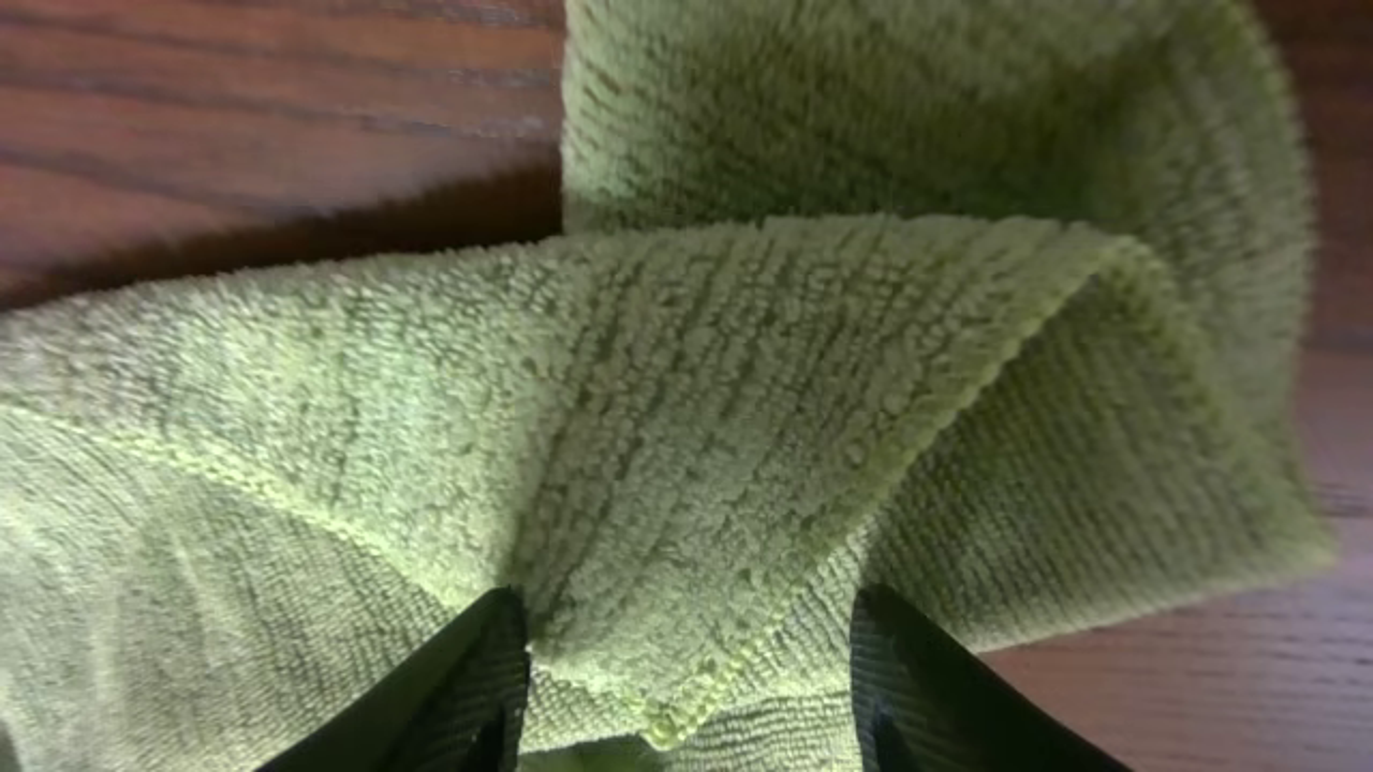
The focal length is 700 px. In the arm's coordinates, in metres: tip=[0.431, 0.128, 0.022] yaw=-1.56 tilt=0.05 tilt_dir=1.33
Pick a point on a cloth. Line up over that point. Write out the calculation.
Cloth: pixel (889, 346)
Going straight down, the gripper lands at: (678, 638)
Offset right in the picture ~ 0.020 m
Offset up in the picture ~ 0.046 m
Picture right, in the arm's axes = (cos(yaw), sin(yaw)) = (cos(-1.56), sin(-1.56)) = (0.011, -1.000)
Picture up, in the arm's axes = (-sin(yaw), cos(yaw)) = (1.000, 0.011)
Move = offset right * picture right + offset up * picture up = 0.020 * (0.011, -1.000) + 0.046 * (1.000, 0.011) = (0.046, -0.019) m
Target = tip + move = (0.431, 0.128) + (0.046, -0.019) = (0.477, 0.109) m
Length of the move = sqrt(0.046**2 + (-0.019)**2) = 0.050 m
Lined up before the move (within 0.02 m)? 0.050 >= 0.02, so no
